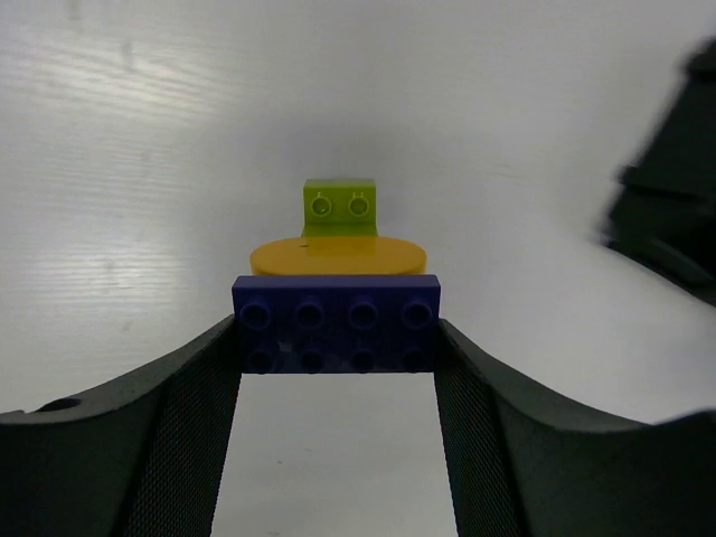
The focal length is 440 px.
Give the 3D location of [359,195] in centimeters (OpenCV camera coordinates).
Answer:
(0.1, -3.2, 18.3)

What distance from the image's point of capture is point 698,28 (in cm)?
31.5

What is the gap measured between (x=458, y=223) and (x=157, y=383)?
25.6 cm

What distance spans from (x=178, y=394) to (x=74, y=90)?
0.209 meters

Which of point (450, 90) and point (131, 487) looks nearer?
point (131, 487)

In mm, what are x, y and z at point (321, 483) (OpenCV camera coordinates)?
(-28, 172, 352)

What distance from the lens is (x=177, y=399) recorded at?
0.091m

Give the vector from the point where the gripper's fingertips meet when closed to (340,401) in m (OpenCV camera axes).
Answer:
(-0.006, 0.080, 0.182)

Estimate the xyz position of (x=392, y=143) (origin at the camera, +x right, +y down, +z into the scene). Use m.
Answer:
(0.023, -0.081, 0.279)

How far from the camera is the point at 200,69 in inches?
9.34

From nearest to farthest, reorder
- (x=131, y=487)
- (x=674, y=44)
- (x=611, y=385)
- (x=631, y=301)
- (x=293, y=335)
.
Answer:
(x=131, y=487)
(x=293, y=335)
(x=674, y=44)
(x=631, y=301)
(x=611, y=385)

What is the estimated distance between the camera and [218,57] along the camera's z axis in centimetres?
23.8

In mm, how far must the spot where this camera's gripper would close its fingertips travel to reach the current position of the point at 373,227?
57

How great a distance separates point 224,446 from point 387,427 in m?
0.249

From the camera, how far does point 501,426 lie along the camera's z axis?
0.076 meters

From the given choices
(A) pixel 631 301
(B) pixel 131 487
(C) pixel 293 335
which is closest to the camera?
(B) pixel 131 487

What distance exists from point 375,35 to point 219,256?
0.533 ft

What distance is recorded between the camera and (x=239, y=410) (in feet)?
1.018

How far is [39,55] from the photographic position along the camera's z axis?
0.216m

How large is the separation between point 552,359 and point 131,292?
0.334 metres

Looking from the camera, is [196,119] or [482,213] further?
[482,213]

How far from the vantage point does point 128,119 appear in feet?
0.771

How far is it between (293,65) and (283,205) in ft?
0.265

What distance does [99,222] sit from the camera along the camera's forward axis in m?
0.247

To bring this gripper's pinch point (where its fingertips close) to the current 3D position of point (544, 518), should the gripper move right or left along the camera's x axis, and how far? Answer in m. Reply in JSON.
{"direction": "right", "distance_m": 0.034}

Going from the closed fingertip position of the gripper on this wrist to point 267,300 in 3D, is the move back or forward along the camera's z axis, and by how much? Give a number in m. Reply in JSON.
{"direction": "back", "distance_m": 0.020}

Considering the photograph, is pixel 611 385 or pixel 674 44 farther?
pixel 611 385
